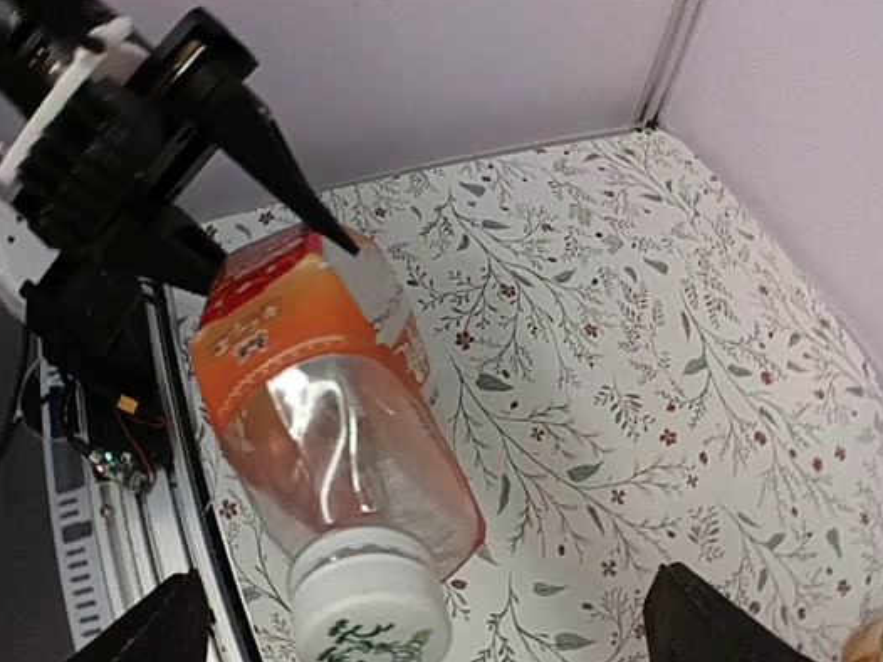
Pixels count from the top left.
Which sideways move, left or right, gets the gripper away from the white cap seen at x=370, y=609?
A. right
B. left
A

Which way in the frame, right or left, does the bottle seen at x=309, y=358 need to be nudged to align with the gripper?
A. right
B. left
A

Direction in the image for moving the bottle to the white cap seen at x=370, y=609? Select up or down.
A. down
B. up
A

